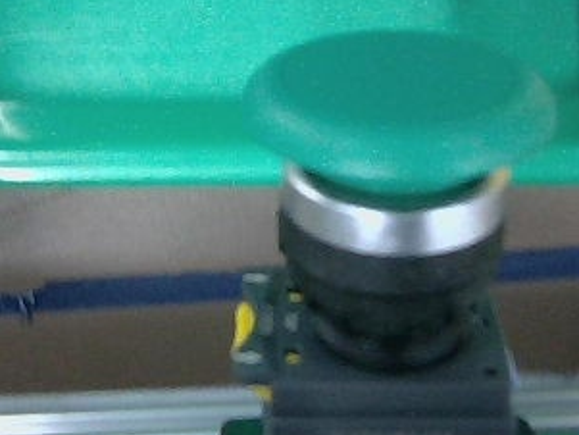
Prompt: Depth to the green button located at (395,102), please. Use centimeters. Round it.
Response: 11 centimeters

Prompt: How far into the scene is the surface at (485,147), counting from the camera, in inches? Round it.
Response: 4 inches

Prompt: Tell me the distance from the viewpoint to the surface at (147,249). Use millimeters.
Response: 271 millimeters

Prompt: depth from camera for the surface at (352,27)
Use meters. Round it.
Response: 0.25 meters

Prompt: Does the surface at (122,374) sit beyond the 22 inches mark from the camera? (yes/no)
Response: No

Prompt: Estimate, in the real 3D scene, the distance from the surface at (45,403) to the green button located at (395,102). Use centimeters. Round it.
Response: 15 centimeters

